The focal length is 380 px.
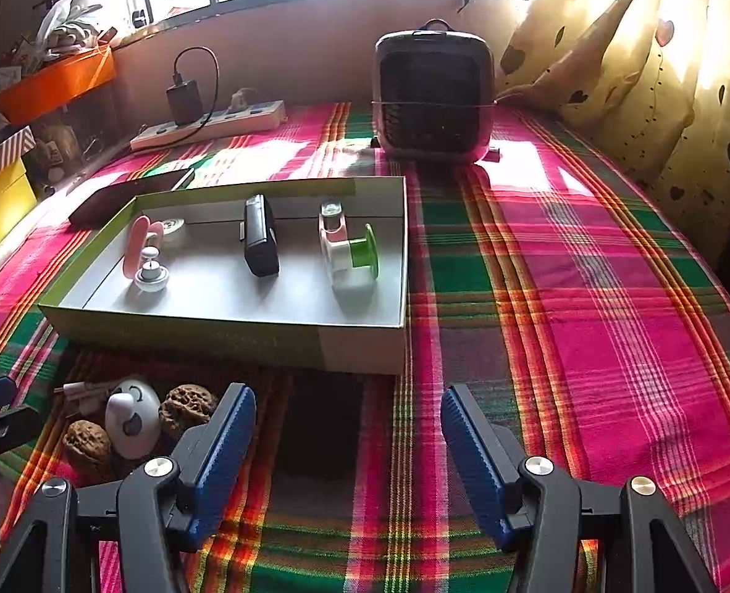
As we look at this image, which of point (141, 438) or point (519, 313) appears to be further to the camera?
point (519, 313)

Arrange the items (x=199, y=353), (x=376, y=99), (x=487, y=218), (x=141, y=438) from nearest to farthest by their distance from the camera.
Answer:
1. (x=141, y=438)
2. (x=199, y=353)
3. (x=487, y=218)
4. (x=376, y=99)

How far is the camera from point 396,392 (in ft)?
0.595

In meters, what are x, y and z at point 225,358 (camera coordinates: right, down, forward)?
(-0.074, 0.033, 0.192)

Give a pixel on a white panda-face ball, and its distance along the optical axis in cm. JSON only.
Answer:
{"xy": [134, 416], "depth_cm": 15.1}

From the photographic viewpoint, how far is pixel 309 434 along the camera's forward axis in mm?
167

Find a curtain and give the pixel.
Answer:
[656, 55]

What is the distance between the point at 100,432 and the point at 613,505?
20.7cm

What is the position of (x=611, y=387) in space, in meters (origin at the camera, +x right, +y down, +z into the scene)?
(0.133, 0.049, 0.168)

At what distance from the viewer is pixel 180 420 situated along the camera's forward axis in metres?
0.145

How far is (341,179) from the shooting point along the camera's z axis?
0.892 feet

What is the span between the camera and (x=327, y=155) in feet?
1.308

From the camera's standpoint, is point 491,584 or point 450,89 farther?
point 450,89

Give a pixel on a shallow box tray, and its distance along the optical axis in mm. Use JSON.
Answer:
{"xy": [249, 339], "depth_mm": 177}

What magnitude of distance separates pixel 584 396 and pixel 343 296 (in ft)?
0.492

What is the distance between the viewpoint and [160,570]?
0.145 feet

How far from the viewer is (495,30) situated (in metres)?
0.508

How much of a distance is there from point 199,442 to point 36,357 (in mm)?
241

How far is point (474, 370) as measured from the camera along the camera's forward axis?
7.38 inches

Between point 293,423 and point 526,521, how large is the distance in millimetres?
129
